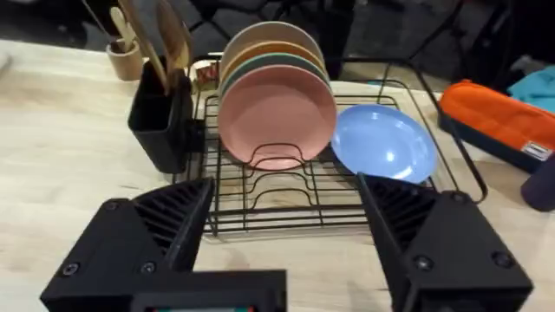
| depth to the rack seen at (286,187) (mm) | 502 |
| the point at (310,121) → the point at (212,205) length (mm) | 194 |
